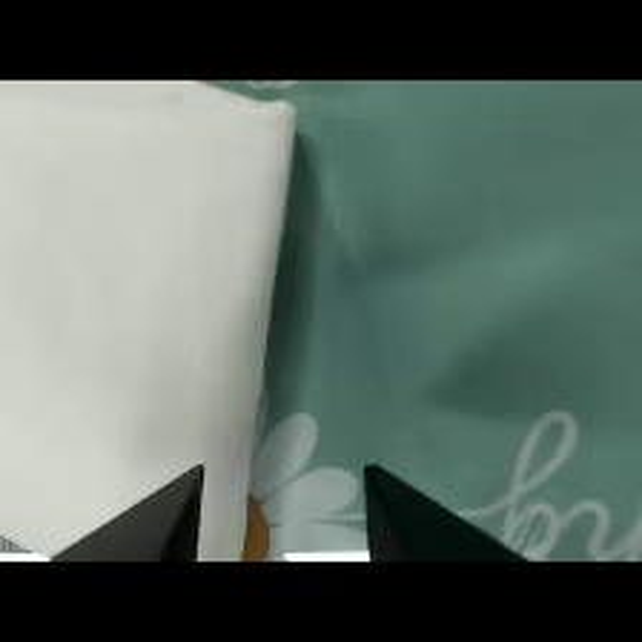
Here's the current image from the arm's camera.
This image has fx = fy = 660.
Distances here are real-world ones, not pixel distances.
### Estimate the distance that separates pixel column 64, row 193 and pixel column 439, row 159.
Approximately 11 centimetres.

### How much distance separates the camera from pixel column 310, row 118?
Approximately 16 centimetres.

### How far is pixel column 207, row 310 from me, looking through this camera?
Approximately 19 centimetres.

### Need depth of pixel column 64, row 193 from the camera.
Approximately 20 centimetres.

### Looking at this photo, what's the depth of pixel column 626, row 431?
Approximately 14 centimetres.

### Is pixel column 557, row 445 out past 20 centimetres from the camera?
No.

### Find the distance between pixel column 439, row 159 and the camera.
Approximately 15 centimetres.

